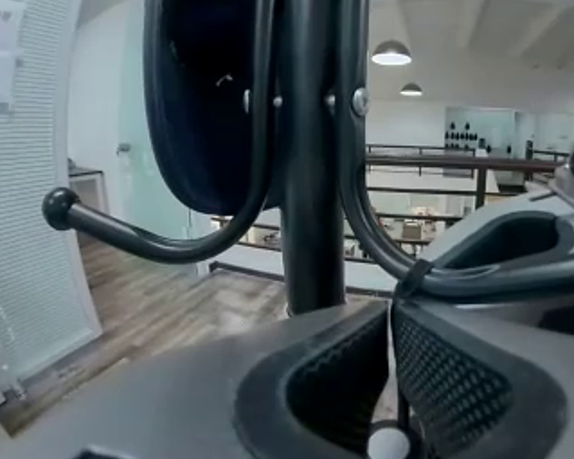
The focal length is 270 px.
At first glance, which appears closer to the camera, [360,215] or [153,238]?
[360,215]

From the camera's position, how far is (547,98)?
2973 mm

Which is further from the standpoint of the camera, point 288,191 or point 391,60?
point 391,60

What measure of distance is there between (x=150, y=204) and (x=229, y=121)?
2569 millimetres

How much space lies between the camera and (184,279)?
2299 millimetres

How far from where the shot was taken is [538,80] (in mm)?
2934

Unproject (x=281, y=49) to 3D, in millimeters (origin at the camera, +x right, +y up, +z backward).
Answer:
(-7, 77, -104)

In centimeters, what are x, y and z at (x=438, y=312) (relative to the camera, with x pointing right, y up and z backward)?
(5.1, -3.2, -8.7)

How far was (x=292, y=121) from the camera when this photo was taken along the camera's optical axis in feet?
0.370

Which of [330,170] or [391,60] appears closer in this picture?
[330,170]

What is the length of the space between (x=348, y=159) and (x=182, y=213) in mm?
2276

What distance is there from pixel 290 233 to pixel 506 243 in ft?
0.368

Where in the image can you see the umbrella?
(211,44)

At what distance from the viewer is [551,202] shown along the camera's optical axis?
10.3 centimetres

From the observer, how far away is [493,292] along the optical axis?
7.9 cm

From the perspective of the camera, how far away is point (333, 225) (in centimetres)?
12.5

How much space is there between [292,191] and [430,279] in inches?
2.83

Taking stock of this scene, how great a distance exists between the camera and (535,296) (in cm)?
7.0
